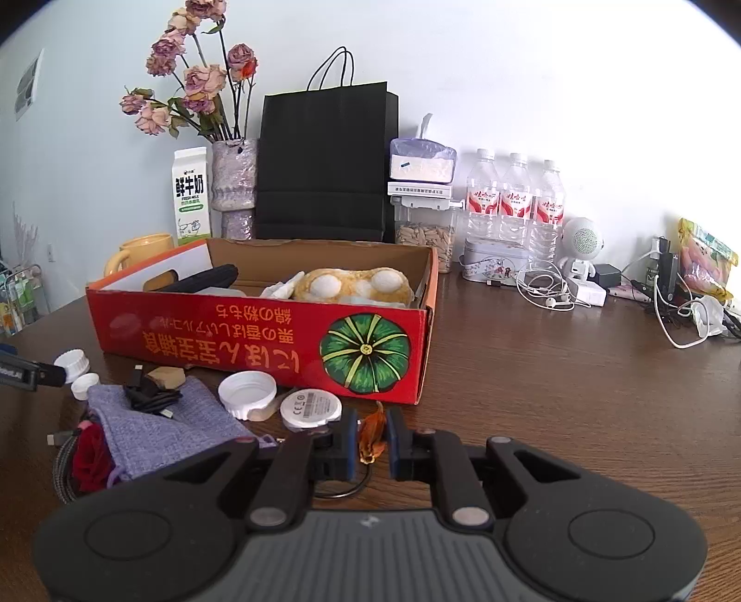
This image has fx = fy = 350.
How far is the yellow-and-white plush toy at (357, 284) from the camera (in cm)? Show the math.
True size ~ 9.6 cm
Endpoints: (297, 281), (411, 288)
Size in the image = sqrt((411 - 297)**2 + (288 - 281)**2) = 114 px
Distance from the camera = focal length * true size / size in the image = 350 * 9.6 / 114 = 29.5 cm
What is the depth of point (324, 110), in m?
0.517
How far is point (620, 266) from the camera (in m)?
0.572
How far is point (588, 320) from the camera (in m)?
0.412
